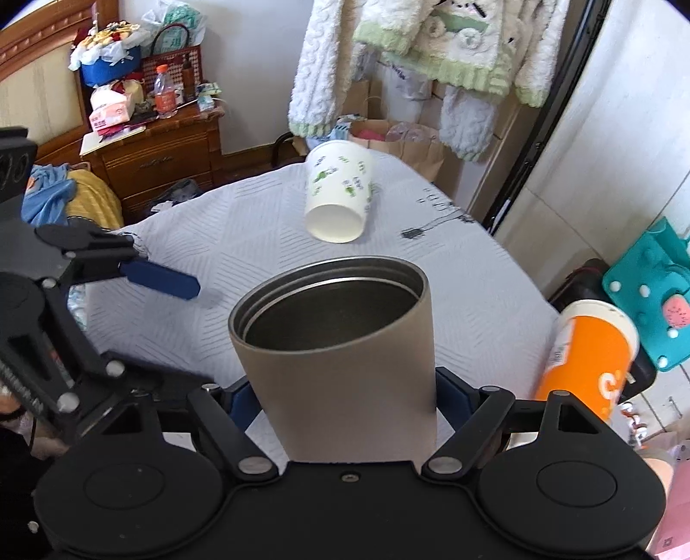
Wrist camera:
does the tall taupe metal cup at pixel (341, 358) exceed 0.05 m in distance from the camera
yes
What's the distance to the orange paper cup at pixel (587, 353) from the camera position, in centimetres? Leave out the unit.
19.5
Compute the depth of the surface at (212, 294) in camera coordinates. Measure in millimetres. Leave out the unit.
247
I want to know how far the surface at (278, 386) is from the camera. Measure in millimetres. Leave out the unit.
91
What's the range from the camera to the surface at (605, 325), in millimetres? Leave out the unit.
202
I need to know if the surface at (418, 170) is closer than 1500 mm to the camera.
yes
